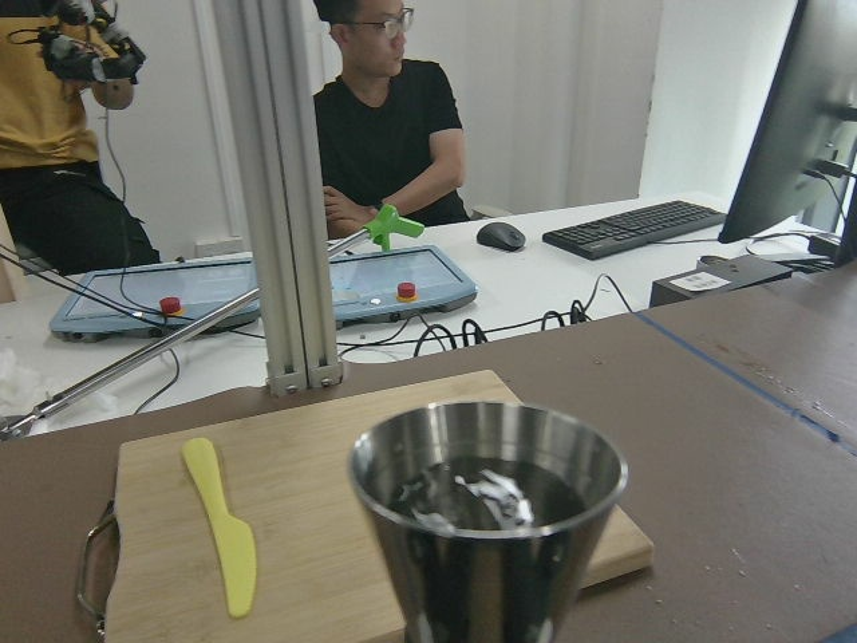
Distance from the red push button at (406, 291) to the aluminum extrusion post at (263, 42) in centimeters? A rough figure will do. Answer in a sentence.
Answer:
They're about 54 centimeters apart.
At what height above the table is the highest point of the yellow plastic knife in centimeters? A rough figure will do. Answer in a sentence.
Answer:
It reaches 2 centimeters.
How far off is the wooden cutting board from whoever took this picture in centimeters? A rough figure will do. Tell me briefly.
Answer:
38 centimeters from the camera.
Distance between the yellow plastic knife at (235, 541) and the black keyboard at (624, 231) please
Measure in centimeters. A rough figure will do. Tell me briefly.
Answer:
~109 centimeters
